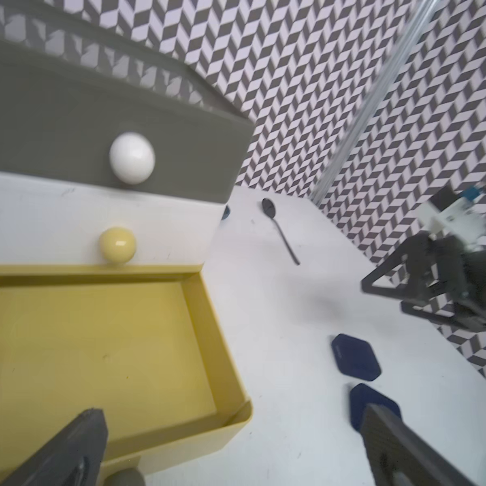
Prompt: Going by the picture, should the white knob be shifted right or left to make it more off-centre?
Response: left

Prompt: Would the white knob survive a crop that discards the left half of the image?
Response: no

